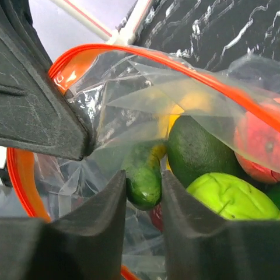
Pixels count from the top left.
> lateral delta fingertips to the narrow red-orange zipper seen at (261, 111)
0.043 m right.
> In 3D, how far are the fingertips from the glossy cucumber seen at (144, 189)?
About 0.021 m.
